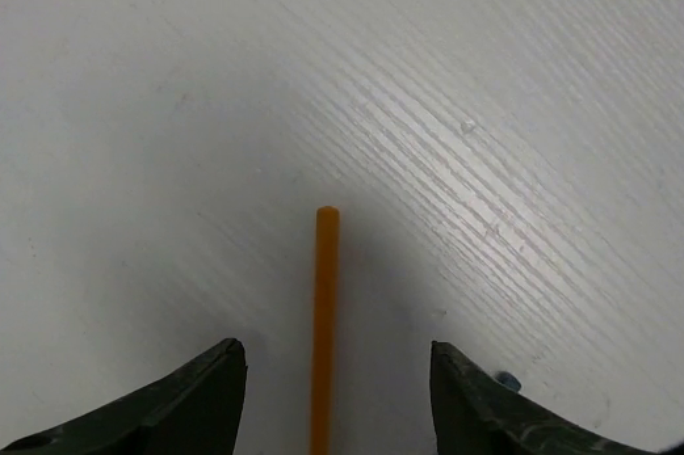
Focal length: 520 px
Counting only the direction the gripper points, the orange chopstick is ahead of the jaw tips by 0.045 metres.
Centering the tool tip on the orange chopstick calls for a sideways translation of 0.004 metres left.
